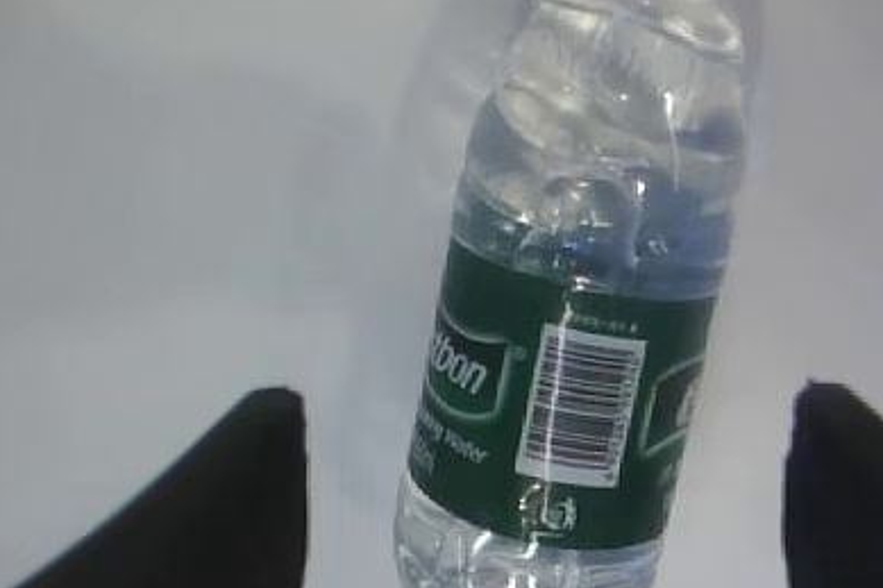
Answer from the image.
Is my end effector aligned on the bottle inside 3 centimetres?

yes

How far does the TCP still need to travel forward to reach the level of the bottle? Tell me briefly.

Around 10.6 centimetres to go.

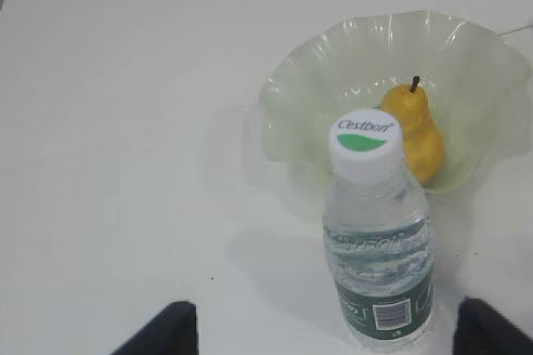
Is my end effector aligned on the white cap inside 1.2 centimetres?

no

How far does the TCP still need to travel forward to reach the level of the white cap? Tell me briefly.

Around 11.8 centimetres to go.

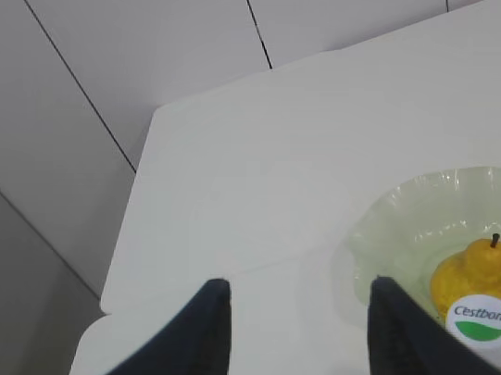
How far does the TCP still need to travel forward to reach the level of the bottle cap? Tell me briefly.

Around 7.9 centimetres to go.

